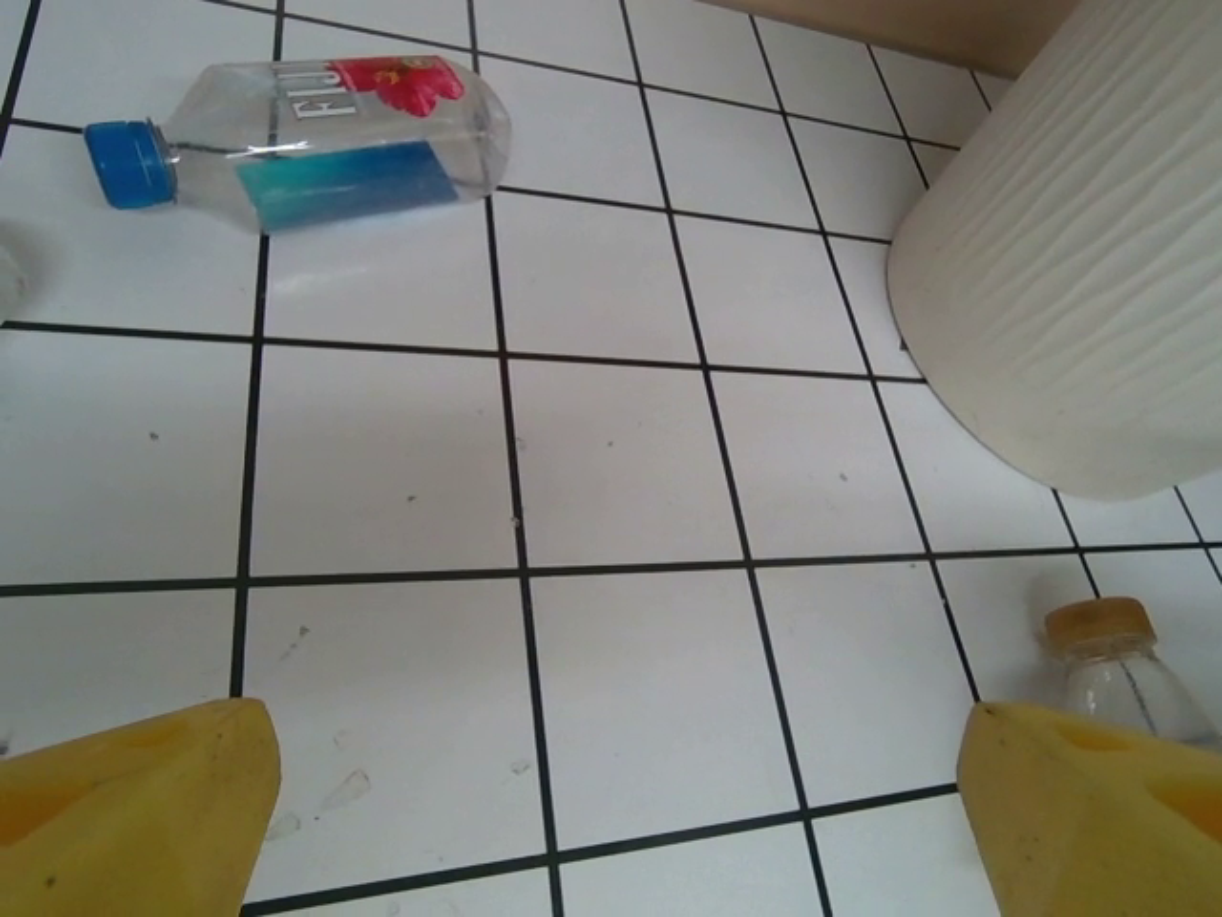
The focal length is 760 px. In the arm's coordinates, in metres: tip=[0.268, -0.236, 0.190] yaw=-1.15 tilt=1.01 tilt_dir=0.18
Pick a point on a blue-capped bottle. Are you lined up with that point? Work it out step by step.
Blue-capped bottle: at (304, 144)
Spot straight below the gripper: (419, 821)
Offset right in the picture ≈ -0.082 m
Offset up in the picture ≈ 0.241 m
Picture right, in the arm's axes = (cos(yaw), sin(yaw)) = (cos(-1.15), sin(-1.15)) = (0.408, -0.913)
Picture up, in the arm's axes = (-sin(yaw), cos(yaw)) = (0.913, 0.408)
Move = offset right × picture right + offset up × picture up = -0.082 × (0.408, -0.913) + 0.241 × (0.913, 0.408) = (0.187, 0.173) m
Target = tip + move = (0.268, -0.236) + (0.187, 0.173) = (0.455, -0.063) m
Length of the move = √(0.187² + 0.173²) = 0.255 m
Lined up (within 0.02 m)? 0.255 ≥ 0.02, so no
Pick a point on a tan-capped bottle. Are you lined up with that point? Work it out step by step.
Tan-capped bottle: at (1116, 661)
Spot straight below the gripper: (419, 821)
Offset right in the picture ≈ 0.292 m
Offset up in the picture ≈ 0.068 m
Picture right, in the arm's axes = (cos(yaw), sin(yaw)) = (cos(-1.15), sin(-1.15)) = (0.408, -0.913)
Picture up, in the arm's axes = (-sin(yaw), cos(yaw)) = (0.913, 0.408)
Move = offset right × picture right + offset up × picture up = 0.292 × (0.408, -0.913) + 0.068 × (0.913, 0.408) = (0.181, -0.239) m
Target = tip + move = (0.268, -0.236) + (0.181, -0.239) = (0.449, -0.475) m
Length of the move = √(0.181² + (-0.239)²) = 0.300 m
Lined up (within 0.02 m)? 0.300 ≥ 0.02, so no
